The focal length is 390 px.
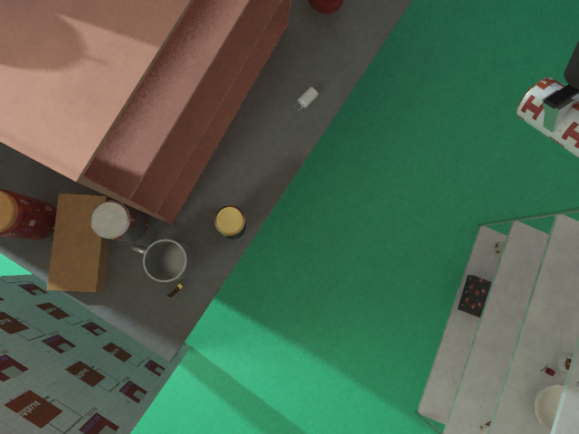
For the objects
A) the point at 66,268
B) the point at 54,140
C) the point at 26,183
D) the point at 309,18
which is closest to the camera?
the point at 54,140

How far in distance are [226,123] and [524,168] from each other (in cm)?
165.0

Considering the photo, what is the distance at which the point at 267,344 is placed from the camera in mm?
1676

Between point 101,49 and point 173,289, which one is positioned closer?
point 101,49

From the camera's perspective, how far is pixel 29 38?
37.0 centimetres

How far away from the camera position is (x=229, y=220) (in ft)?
2.209

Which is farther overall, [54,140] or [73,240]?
[73,240]

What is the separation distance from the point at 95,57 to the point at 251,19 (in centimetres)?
40.1

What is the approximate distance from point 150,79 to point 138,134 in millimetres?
77

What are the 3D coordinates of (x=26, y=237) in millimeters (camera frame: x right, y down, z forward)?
(-477, 37, 710)

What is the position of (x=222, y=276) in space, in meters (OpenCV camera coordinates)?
(-0.137, 0.120, 0.793)

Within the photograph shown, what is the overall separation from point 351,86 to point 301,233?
0.954 metres

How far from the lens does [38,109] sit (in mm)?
363

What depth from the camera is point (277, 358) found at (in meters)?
1.674

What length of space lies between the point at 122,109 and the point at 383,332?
1.595 m

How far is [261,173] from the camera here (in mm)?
824

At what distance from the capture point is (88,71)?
37.2cm

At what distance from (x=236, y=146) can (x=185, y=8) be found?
44.1cm

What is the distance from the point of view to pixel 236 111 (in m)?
0.827

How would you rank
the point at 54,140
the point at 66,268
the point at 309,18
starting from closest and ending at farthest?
the point at 54,140
the point at 66,268
the point at 309,18

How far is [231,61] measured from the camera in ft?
2.256

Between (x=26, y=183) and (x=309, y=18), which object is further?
(x=309, y=18)

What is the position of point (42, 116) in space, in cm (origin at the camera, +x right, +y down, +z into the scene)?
(-23.0, -9.4, 36.3)
